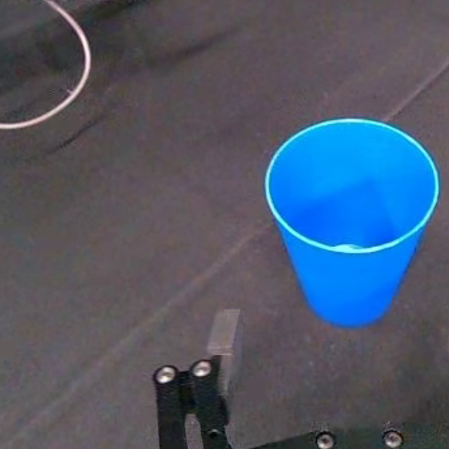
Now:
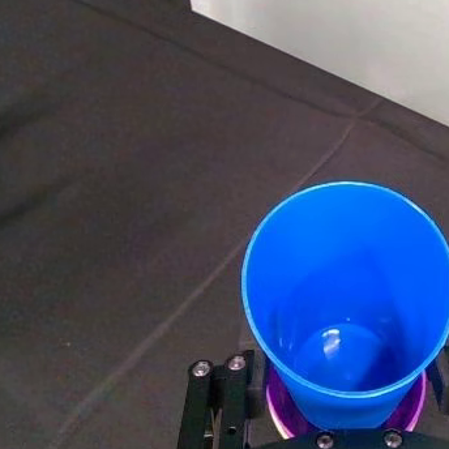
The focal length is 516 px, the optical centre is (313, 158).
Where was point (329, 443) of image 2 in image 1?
on the gripper
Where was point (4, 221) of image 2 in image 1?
[184, 55]
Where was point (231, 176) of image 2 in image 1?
[403, 28]
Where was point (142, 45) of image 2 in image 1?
out of view
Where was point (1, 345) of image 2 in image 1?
[199, 149]
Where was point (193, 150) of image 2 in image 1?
[360, 6]
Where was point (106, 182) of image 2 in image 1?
[277, 28]
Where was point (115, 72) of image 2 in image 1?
out of view
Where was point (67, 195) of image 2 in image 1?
[241, 37]
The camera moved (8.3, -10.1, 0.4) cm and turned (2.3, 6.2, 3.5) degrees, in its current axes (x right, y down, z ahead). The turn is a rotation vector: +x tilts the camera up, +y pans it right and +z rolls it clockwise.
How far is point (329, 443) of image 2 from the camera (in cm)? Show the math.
Match in image 1: it moves with the camera, so can't triangulate
Estimated depth ≈ 12.0 cm
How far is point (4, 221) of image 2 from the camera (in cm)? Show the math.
Match in image 1: (184, 55)
Lens distortion: small
Without the rotation = (184, 55) rotated by (-2.3, -6.2, -3.5) degrees = (118, 83)
Parallax in y = 83 − 221 = -138 px
Pixels from centre = 83 − 158 = -75 px
Depth = (focal length × move down − pixels from centre × move ahead) ÷ parallax = (516 × (-10.1) − (-75) × 0.4) ÷ (-138) = (-5211.6 − (-30)) ÷ (-138) = -5181.6 ÷ (-138) = 37.5 cm
